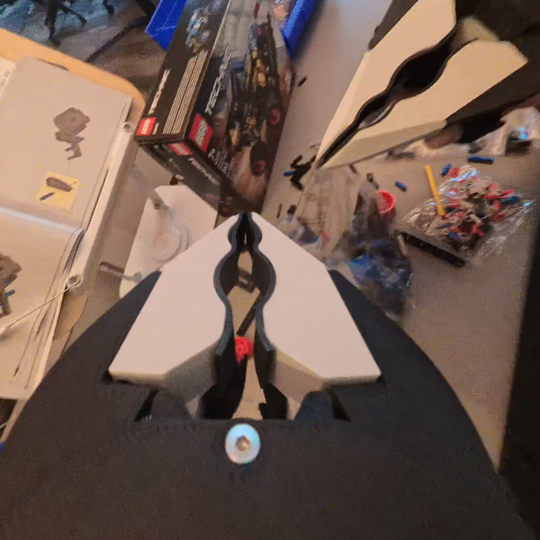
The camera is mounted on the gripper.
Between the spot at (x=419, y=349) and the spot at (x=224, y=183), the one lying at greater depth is the spot at (x=224, y=183).
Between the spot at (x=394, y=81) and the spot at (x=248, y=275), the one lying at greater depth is the spot at (x=248, y=275).
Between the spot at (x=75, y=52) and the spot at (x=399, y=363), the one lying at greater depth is the spot at (x=75, y=52).
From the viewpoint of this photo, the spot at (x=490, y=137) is 34 cm away.
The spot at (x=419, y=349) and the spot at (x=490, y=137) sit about 38 cm from each other.
